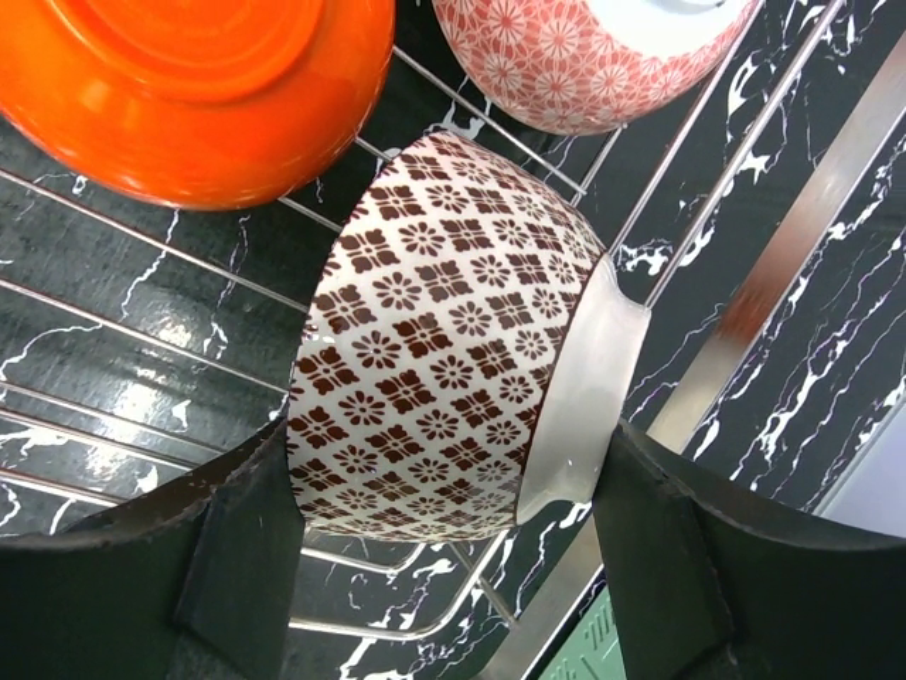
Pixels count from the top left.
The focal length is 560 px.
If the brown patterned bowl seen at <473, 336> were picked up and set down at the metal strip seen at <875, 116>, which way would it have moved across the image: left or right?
right
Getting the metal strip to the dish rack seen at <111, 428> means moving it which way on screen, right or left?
left
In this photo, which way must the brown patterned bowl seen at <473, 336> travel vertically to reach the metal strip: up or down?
up
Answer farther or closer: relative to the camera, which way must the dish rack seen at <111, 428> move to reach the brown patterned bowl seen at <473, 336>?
closer
